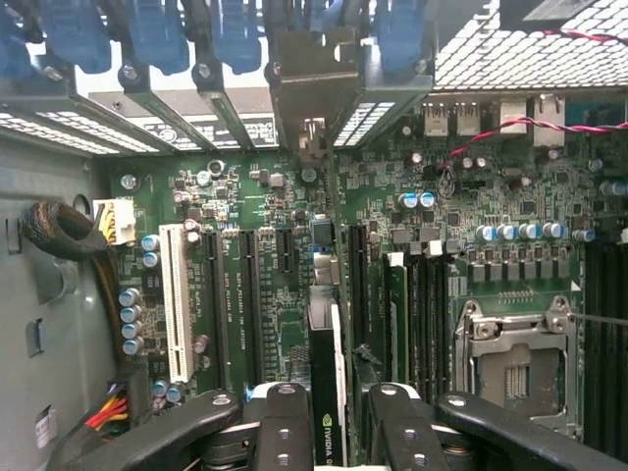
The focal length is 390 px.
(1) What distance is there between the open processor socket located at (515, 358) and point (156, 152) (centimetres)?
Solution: Best guess: 23.7 cm.
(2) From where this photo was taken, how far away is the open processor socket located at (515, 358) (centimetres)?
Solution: Looks like 23.0 cm.
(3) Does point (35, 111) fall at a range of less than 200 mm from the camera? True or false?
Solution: True
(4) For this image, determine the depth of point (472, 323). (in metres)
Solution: Close to 0.227 m.
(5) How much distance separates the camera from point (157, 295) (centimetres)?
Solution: Point (157, 295) sits about 21.8 cm away.
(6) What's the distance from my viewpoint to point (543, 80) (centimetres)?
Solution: It's roughly 17.5 cm from the lens.
